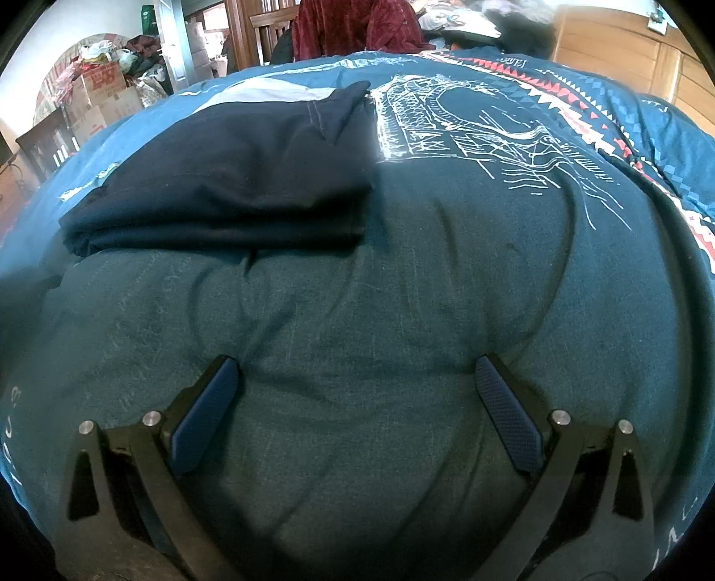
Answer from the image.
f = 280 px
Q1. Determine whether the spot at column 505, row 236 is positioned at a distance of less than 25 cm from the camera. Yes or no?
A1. Yes

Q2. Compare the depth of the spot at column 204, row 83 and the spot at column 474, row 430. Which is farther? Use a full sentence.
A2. Seen from the camera, of the spot at column 204, row 83 and the spot at column 474, row 430 the further one is the spot at column 204, row 83.

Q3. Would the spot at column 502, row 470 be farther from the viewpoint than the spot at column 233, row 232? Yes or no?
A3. No

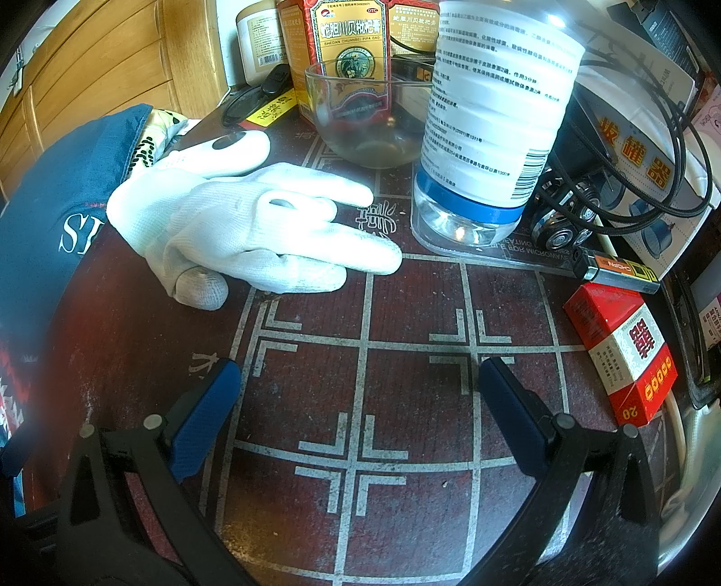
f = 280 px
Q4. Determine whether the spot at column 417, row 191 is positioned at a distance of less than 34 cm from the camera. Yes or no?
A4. Yes

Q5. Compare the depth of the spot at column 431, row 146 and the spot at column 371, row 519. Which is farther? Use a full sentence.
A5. Seen from the camera, of the spot at column 431, row 146 and the spot at column 371, row 519 the further one is the spot at column 431, row 146.

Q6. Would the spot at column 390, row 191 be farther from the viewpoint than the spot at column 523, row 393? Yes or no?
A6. Yes

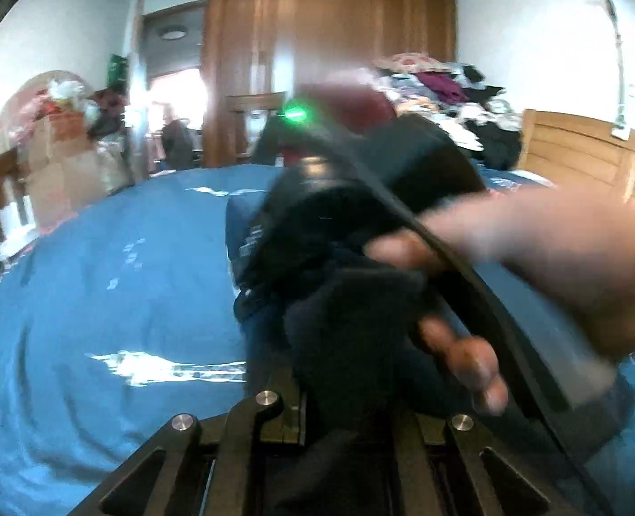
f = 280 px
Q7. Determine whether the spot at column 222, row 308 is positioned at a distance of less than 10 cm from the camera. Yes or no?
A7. No

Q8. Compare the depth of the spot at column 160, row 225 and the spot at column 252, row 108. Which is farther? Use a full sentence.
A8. Seen from the camera, of the spot at column 160, row 225 and the spot at column 252, row 108 the further one is the spot at column 252, row 108.

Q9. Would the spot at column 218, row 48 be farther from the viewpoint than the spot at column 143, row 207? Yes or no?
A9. Yes

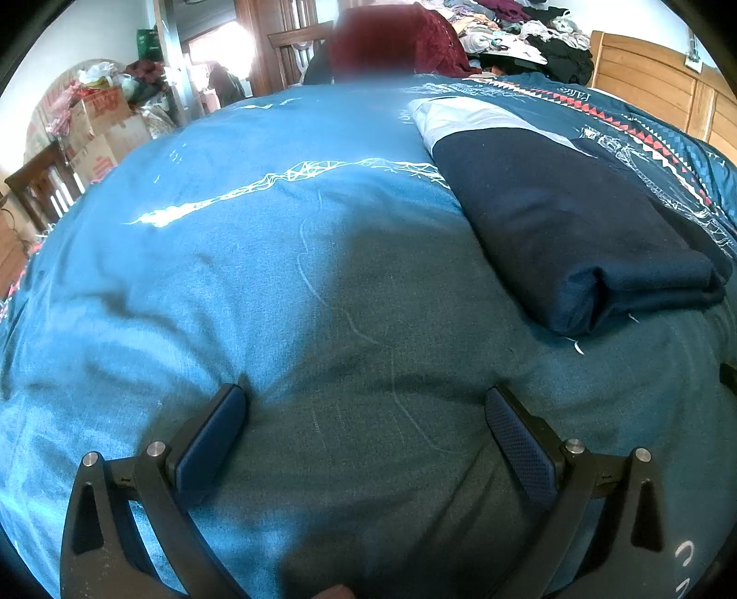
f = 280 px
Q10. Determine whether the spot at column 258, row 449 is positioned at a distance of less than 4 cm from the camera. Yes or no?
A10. No

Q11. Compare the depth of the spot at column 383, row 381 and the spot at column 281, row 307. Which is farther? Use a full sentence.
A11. Seen from the camera, of the spot at column 383, row 381 and the spot at column 281, row 307 the further one is the spot at column 281, row 307.

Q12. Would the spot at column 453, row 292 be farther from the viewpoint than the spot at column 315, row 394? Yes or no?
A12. Yes

